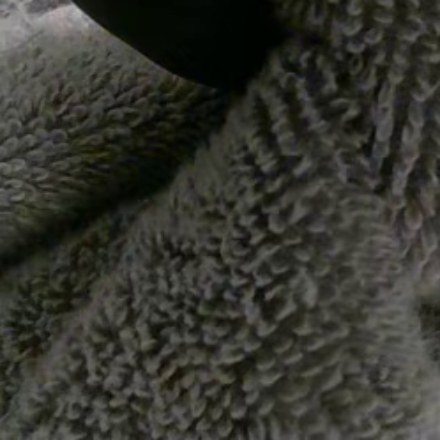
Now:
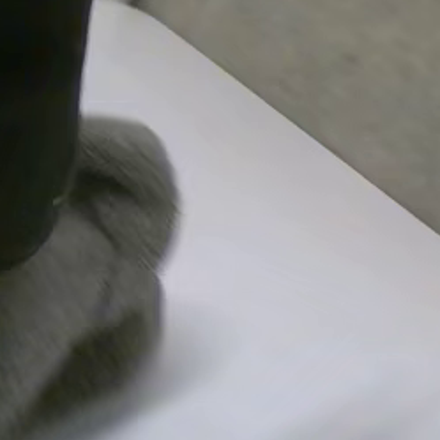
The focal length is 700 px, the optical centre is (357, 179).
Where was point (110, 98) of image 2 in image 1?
out of view
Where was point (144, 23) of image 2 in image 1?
out of view
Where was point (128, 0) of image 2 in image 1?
out of view
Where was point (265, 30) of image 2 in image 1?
out of view
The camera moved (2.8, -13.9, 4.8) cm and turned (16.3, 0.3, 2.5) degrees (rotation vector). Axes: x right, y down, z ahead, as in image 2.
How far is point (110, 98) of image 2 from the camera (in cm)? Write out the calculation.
Match in image 1: out of view, so can't triangulate
Depth ≈ 67.0 cm
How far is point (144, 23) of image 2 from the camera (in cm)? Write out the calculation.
Match in image 1: out of view, so can't triangulate
Depth ≈ 89.7 cm
